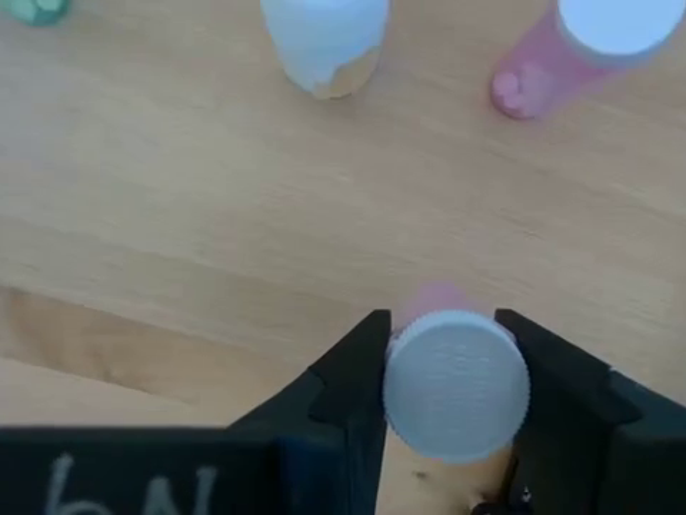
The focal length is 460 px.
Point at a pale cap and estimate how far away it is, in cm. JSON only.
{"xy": [455, 385], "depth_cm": 7.8}
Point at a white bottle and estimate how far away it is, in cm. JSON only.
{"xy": [322, 35], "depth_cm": 11.2}
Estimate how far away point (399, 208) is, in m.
0.161
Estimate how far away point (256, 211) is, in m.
0.156
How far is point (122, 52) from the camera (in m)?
0.149
